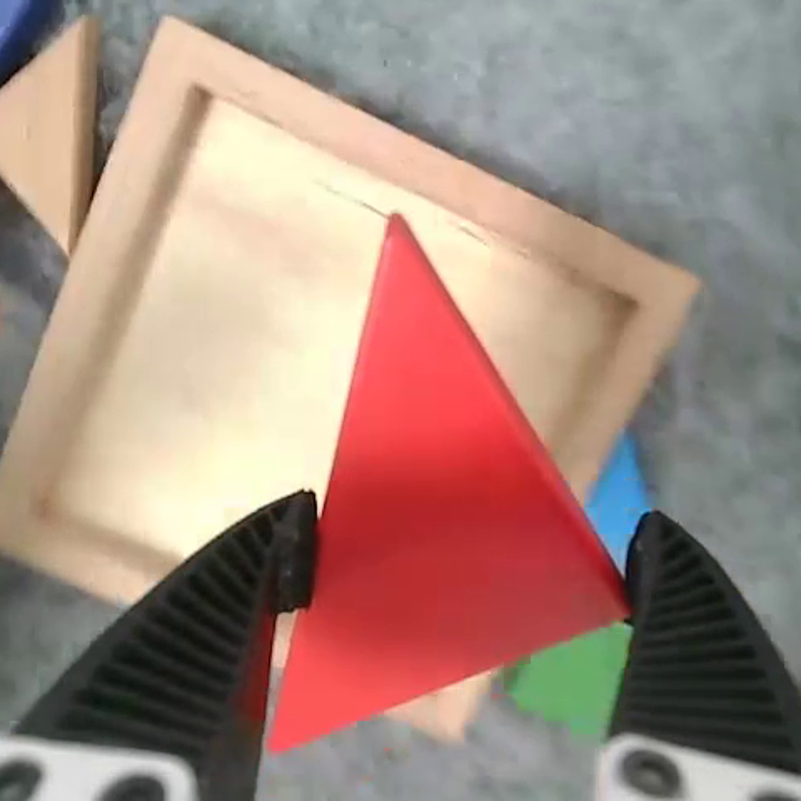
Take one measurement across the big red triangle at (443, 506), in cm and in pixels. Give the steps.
Physical size ≈ 4.0 cm
Endpoints: (329, 481), (600, 541)
Size in pixels = √((600 − 329)² + (541 − 481)²) = 278 px
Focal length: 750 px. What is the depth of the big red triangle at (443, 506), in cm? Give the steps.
Depth = focal length × physical size / size in pixels = 750 × 4.0 / 278 = 10.8 cm
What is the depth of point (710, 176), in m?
0.165
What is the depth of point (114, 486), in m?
0.179
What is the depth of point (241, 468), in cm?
17.8
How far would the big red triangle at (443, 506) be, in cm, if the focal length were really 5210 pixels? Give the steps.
Depth = focal length × physical size / size in pixels = 5210 × 4.0 / 278 = 75.0 cm
